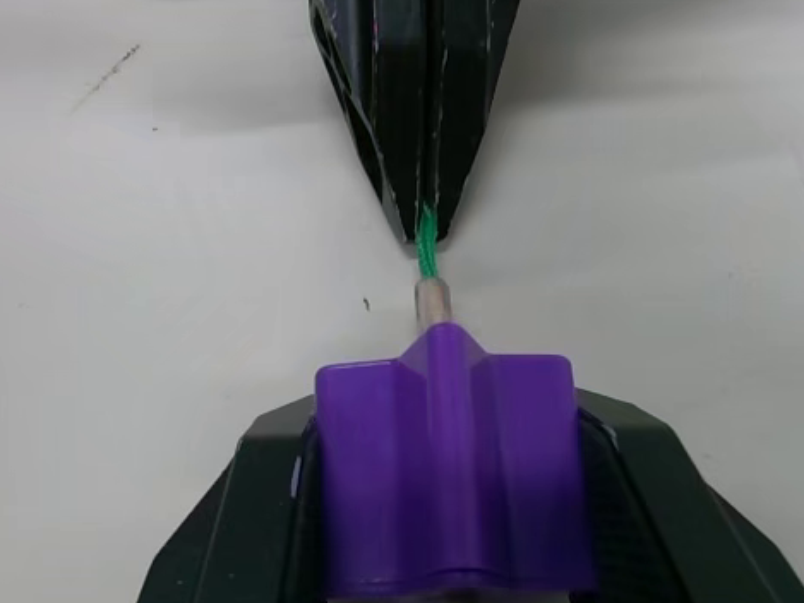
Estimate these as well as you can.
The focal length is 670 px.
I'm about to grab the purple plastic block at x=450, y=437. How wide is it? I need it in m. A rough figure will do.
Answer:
0.03 m
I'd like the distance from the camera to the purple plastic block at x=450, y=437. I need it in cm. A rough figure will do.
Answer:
8 cm
